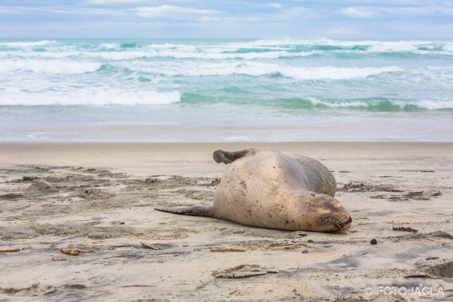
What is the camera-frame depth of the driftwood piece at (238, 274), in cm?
298.4
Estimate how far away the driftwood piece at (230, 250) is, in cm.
353.9
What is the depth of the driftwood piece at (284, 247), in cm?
355.5
